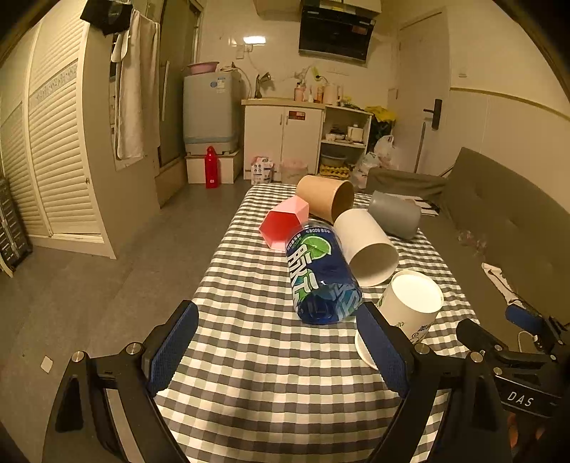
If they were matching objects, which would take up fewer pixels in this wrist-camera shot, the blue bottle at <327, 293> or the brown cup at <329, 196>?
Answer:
the brown cup
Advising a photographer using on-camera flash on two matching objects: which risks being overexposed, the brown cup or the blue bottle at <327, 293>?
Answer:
the blue bottle
